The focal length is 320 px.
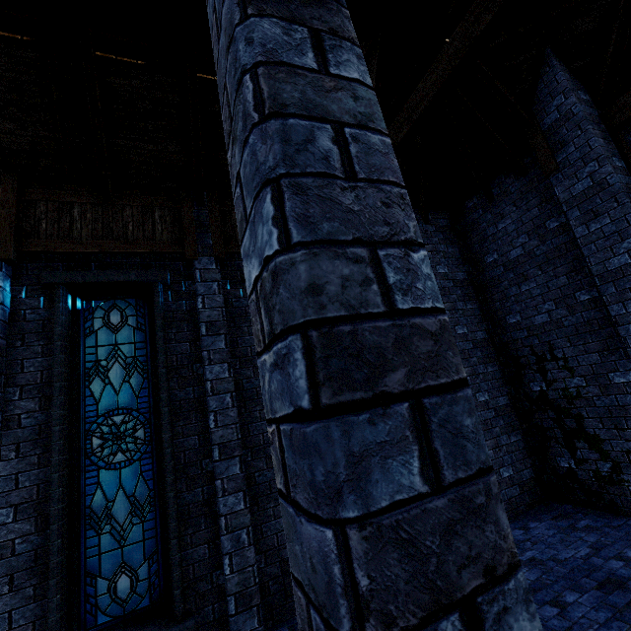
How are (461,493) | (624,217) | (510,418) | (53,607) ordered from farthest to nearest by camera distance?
(510,418), (624,217), (53,607), (461,493)

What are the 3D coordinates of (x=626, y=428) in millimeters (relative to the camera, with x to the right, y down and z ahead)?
(5453, 1979, 5531)

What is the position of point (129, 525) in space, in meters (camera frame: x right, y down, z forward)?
(-2.67, 3.02, 4.53)

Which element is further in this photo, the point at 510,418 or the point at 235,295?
the point at 510,418

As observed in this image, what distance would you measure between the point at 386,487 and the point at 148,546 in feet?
18.1

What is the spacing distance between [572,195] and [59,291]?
8.83 metres

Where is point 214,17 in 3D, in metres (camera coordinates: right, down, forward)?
(-0.42, -1.23, 1.30)

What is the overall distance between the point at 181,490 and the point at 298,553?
4785mm

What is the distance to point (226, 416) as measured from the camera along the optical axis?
496cm

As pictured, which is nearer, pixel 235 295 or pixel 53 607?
pixel 53 607

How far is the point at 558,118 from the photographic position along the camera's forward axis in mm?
5867

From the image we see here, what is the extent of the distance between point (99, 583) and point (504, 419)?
25.4 ft

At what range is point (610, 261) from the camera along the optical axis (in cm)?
532

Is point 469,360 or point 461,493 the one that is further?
point 469,360

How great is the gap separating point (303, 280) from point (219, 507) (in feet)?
16.2

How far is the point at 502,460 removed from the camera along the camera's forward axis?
6.67 meters

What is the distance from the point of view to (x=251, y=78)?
940 mm

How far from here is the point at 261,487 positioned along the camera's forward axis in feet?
16.6

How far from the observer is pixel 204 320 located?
17.4 feet

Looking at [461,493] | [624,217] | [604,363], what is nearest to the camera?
[461,493]

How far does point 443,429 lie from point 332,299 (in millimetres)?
401

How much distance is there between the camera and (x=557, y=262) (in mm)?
6328

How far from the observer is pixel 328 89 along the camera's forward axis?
989 millimetres
